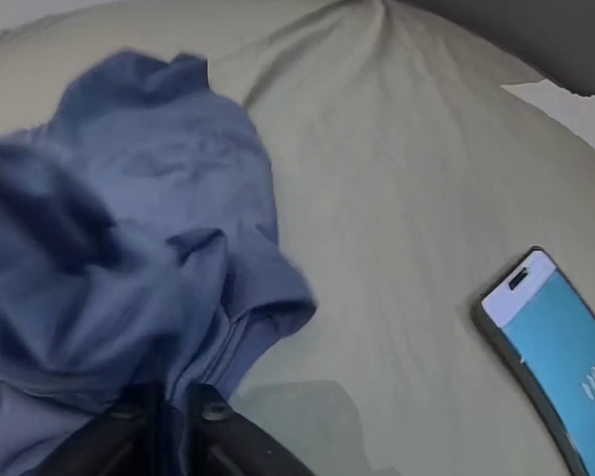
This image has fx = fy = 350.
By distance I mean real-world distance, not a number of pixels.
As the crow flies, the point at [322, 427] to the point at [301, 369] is 3.3 cm.
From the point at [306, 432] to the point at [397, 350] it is 7.0 cm.
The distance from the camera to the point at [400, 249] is 24.6 cm.
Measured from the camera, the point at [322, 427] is 16.4 cm away.
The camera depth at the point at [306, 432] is 16.0 cm.
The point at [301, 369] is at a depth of 18.3 cm.
